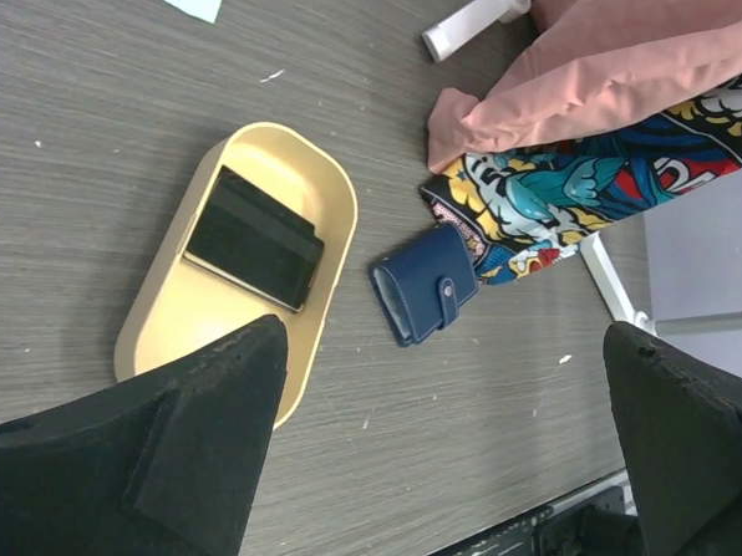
So, the tan oval tray seen at (189, 307) or the pink garment seen at (659, 24), which would you say is closer to the gripper's fingertips? the tan oval tray
is the colourful fabric seen at (527, 198) farther than 900 millimeters from the gripper fingertips, measured straight-line? no
